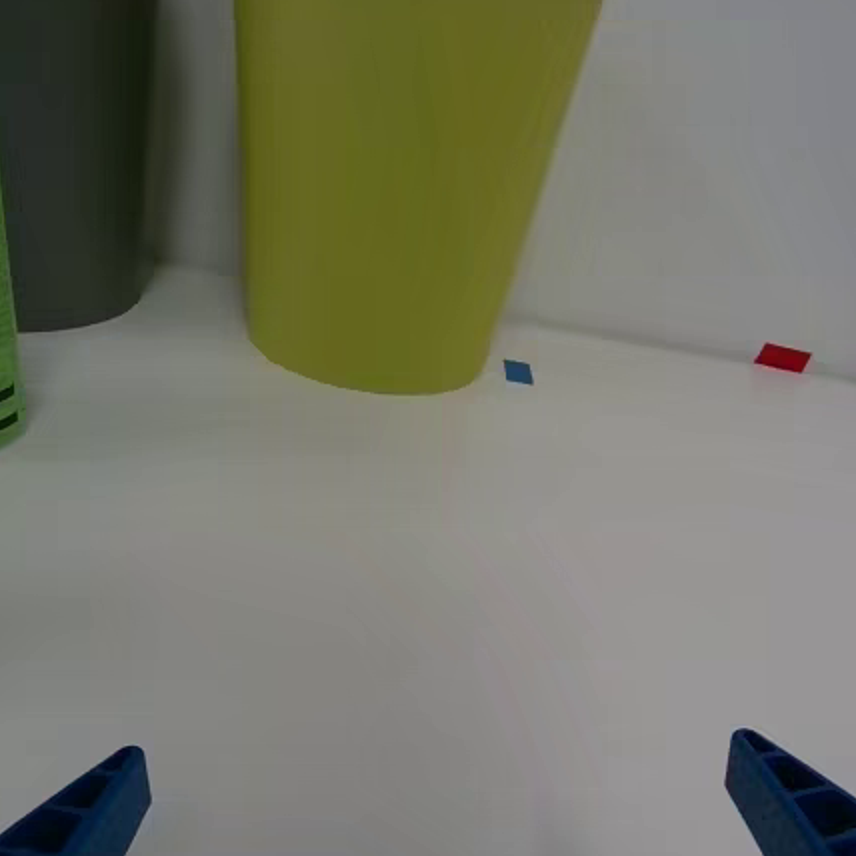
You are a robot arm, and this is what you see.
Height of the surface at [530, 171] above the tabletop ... 132 mm
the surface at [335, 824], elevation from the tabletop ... 0 mm
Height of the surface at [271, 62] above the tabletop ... 158 mm
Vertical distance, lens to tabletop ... 195 mm
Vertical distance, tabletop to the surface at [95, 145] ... 102 mm
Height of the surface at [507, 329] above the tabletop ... 0 mm
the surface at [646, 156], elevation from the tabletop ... 136 mm
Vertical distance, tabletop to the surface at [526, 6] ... 204 mm
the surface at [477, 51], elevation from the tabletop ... 182 mm
